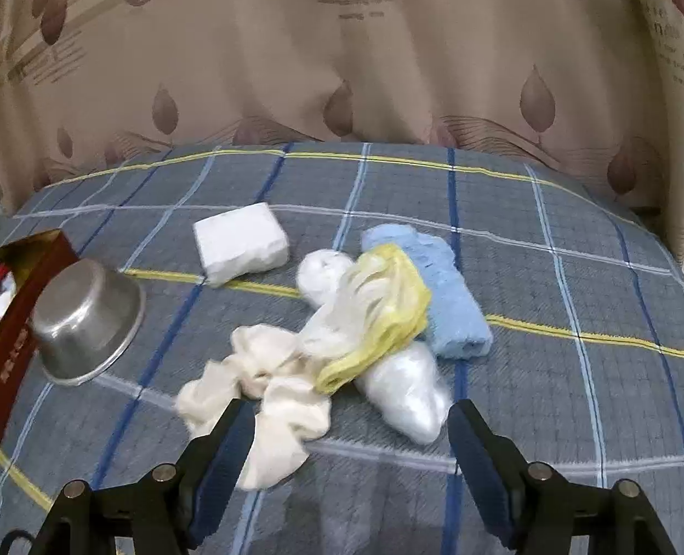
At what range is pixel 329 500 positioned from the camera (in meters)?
0.146

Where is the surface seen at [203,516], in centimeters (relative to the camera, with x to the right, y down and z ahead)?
(-3.3, 5.4, 5.9)

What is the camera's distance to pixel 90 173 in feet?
1.626

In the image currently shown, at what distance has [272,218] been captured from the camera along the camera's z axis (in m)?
0.286

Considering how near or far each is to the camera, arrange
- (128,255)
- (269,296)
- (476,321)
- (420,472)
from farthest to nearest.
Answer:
(128,255)
(269,296)
(476,321)
(420,472)

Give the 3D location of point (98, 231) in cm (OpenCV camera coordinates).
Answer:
(-30.9, -6.8, 34.6)

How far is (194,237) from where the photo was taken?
31.7cm

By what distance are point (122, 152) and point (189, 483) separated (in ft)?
2.074

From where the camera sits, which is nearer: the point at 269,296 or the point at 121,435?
the point at 121,435

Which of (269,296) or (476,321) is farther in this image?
(269,296)

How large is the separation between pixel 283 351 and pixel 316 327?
31 millimetres

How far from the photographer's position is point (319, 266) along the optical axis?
235mm

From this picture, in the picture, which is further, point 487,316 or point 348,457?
point 487,316

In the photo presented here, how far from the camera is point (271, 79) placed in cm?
39.0

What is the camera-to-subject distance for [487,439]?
7.8 cm

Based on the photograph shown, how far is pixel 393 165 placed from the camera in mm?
387

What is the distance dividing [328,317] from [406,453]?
3.43 inches

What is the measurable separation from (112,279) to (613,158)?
24.20 inches

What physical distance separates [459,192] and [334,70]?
0.714 feet

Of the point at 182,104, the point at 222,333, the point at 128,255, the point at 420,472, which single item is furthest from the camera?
the point at 182,104

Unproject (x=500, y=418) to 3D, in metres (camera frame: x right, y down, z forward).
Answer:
(0.097, 0.084, 0.176)

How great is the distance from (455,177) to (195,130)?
1.272 ft

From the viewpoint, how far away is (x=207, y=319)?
240 millimetres
